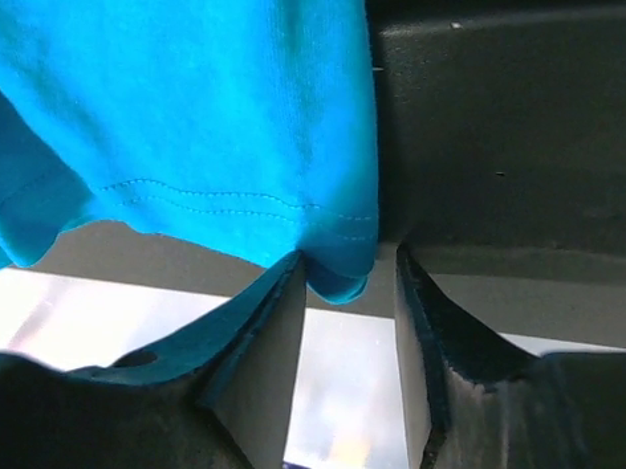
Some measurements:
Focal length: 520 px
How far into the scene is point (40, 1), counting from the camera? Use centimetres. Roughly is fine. 11 cm
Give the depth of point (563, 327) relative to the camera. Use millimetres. 153 mm
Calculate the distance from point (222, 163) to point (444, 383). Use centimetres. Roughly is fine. 9 cm
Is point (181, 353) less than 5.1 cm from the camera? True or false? False
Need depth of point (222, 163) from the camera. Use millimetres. 131 mm
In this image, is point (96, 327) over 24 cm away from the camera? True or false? True
